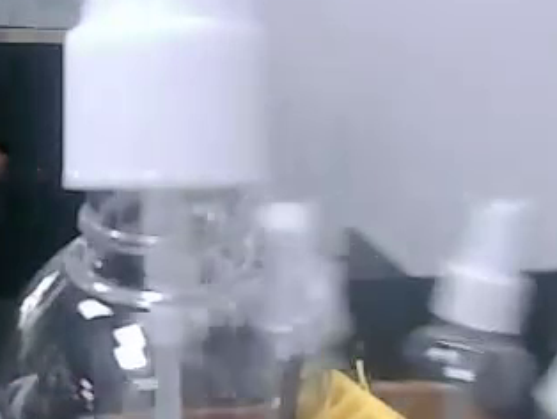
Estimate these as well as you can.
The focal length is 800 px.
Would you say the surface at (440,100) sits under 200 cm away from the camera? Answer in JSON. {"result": true}
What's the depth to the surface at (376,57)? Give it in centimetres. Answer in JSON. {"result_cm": 128.2}
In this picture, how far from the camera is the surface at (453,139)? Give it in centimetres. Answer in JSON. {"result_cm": 115.5}
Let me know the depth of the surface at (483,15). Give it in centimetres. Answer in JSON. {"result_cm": 108.7}
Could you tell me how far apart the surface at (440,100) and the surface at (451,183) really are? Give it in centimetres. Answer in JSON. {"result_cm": 11.6}
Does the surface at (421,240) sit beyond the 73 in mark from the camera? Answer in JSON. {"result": false}
